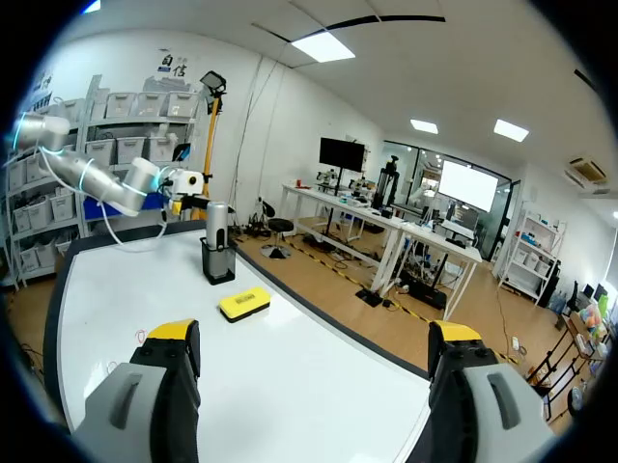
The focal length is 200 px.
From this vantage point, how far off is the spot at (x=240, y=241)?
2525 millimeters
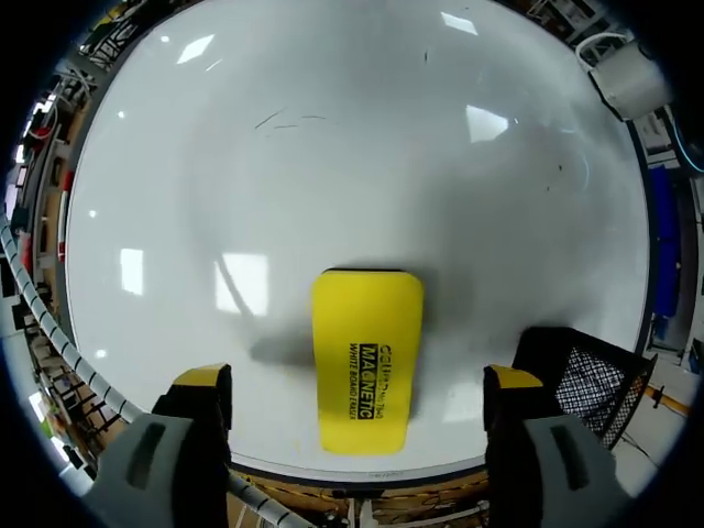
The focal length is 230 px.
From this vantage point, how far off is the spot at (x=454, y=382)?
132 millimeters
